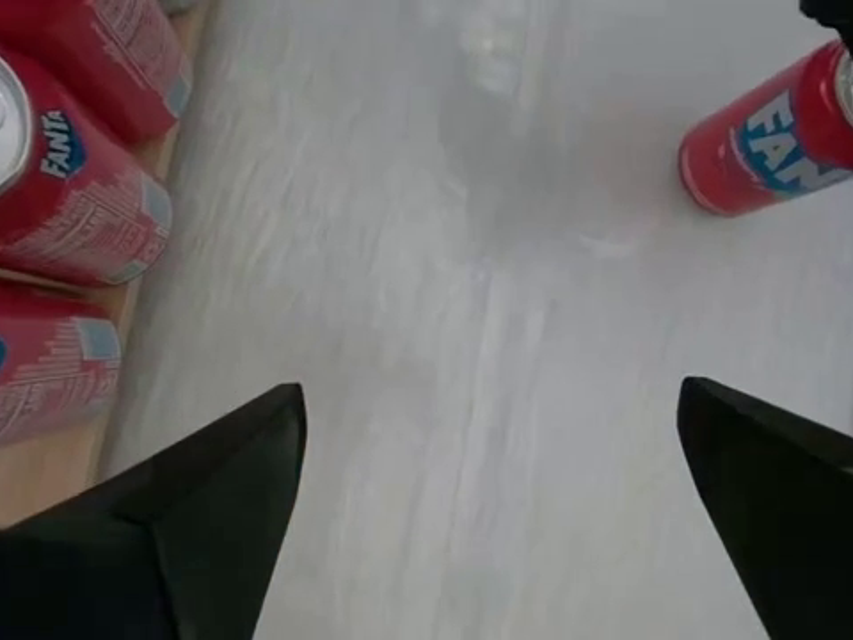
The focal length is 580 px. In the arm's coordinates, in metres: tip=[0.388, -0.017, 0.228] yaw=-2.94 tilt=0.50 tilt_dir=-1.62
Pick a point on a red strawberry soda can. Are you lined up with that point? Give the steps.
Red strawberry soda can: at (795, 139)
Spot straight below the gripper: (398, 399)
Gap right in the picture: about 0.182 m
Gap up in the picture: about 0.125 m
Picture right, in the arm's axes = (cos(yaw), sin(yaw)) = (cos(-2.94), sin(-2.94)) = (-0.980, -0.200)
Picture up, in the arm's axes = (-sin(yaw), cos(yaw)) = (0.200, -0.980)
Move = gap right * picture right + gap up * picture up = 0.182 * (-0.980, -0.200) + 0.125 * (0.200, -0.980) = (-0.153, -0.159) m
Goal = tip + move = (0.388, -0.017) + (-0.153, -0.159) = (0.235, -0.176) m
Length of the move = sqrt((-0.153)^2 + (-0.159)^2) = 0.221 m
Lined up (within 0.02 m)? 0.221 >= 0.02, so no
